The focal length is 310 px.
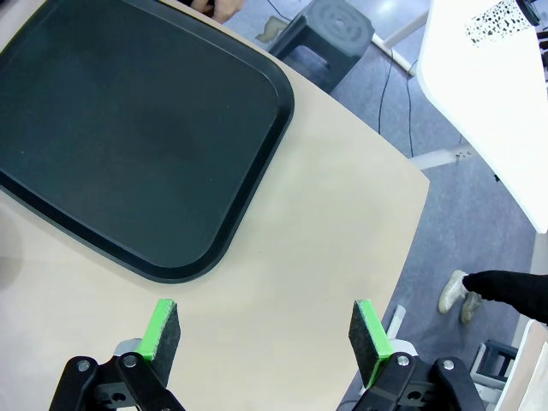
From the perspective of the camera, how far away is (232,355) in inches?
11.94

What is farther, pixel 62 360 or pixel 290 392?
pixel 290 392

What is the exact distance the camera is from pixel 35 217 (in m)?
0.240

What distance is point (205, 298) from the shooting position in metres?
0.298

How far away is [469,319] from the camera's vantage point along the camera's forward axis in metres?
1.614

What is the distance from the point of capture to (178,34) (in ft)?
0.977

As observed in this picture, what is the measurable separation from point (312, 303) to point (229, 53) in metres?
0.300

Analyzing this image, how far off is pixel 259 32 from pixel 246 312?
132.8 cm

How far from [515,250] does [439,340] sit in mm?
1180

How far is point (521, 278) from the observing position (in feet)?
3.937

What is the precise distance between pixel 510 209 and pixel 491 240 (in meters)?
0.439

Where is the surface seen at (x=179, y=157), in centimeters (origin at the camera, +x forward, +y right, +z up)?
(29.4, -9.5, 5.4)

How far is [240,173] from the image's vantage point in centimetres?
31.5

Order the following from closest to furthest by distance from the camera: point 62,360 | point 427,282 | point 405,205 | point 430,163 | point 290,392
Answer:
point 62,360
point 290,392
point 405,205
point 430,163
point 427,282

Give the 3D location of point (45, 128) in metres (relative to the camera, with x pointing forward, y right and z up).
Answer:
(0.245, -0.234, 0.087)

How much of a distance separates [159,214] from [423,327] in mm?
1680

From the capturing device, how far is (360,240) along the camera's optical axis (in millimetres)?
367

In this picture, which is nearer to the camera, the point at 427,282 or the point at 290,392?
the point at 290,392

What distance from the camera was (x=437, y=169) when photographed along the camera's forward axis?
1.615 metres

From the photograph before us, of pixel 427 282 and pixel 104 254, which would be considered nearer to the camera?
pixel 104 254

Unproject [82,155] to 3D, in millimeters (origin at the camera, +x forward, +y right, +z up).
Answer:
(259, -189, 56)

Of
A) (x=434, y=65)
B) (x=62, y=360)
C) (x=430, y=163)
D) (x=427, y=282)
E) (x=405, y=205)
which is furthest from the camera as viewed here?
(x=427, y=282)

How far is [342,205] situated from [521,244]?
2.639m
